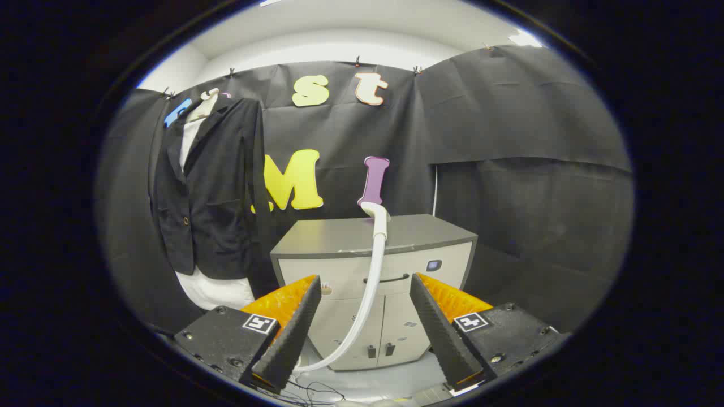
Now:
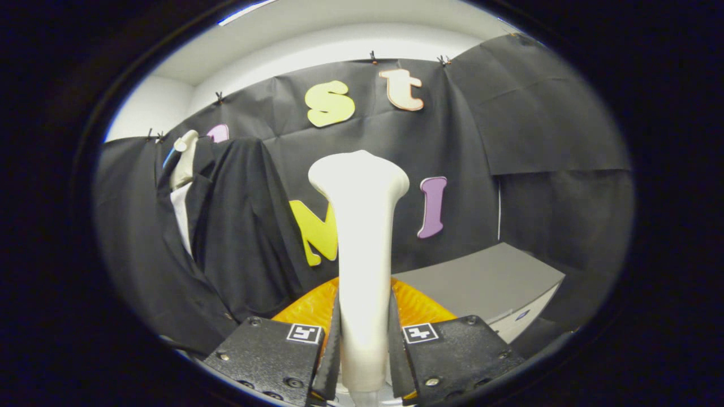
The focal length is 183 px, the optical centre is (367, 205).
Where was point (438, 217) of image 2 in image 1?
[378, 192]
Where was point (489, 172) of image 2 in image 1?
[428, 161]
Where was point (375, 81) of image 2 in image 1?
[351, 79]
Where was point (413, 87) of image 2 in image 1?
[379, 88]
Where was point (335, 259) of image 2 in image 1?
[284, 208]
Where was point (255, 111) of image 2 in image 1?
[255, 87]
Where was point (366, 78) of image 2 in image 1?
[345, 76]
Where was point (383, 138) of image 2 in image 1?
[343, 121]
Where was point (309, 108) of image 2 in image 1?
[294, 92]
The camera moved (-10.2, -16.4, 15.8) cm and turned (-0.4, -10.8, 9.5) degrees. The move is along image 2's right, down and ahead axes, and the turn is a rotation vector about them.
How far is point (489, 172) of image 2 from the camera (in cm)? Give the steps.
In image 1: (428, 161)
Lens distortion: too large to triangulate
Depth ~ 65.4 cm
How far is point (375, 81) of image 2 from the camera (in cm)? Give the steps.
In image 1: (351, 79)
Lens distortion: too large to triangulate
Depth ~ 58.9 cm
